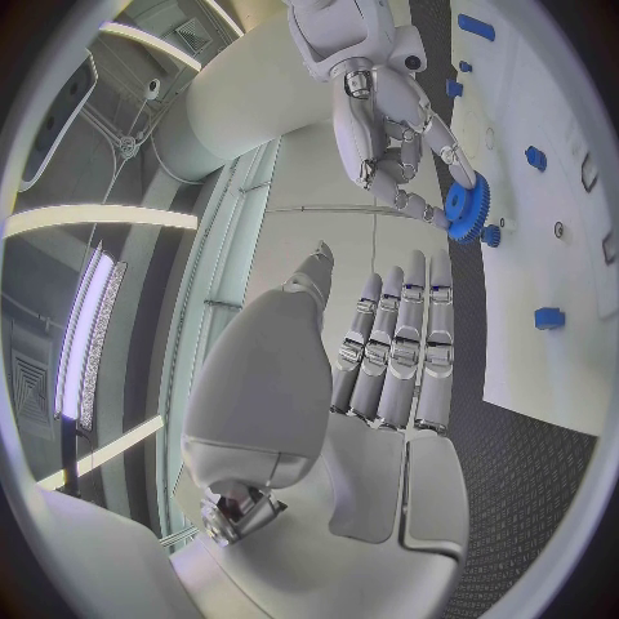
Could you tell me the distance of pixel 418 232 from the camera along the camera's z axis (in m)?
0.824

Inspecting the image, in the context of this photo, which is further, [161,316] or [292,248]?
[161,316]

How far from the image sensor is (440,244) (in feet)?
2.518

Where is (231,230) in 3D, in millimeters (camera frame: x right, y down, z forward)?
(-911, -736, 1773)

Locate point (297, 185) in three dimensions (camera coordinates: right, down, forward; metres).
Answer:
(-0.110, -0.726, 1.129)

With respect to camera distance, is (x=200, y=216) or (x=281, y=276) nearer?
(x=281, y=276)

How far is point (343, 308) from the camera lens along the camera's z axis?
35.75 inches

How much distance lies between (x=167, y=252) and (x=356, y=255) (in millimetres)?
1956

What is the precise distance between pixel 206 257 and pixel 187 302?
428 millimetres

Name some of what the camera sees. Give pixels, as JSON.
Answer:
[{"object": "gear", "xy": [468, 205]}]

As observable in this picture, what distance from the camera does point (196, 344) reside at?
165.5cm

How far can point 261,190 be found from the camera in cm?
169.8

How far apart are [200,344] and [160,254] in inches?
36.58

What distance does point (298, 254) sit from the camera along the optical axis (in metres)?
1.041

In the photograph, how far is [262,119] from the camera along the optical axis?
41.02 inches

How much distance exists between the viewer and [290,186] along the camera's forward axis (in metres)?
1.148

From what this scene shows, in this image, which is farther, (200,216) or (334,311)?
(200,216)

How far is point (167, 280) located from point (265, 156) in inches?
62.59
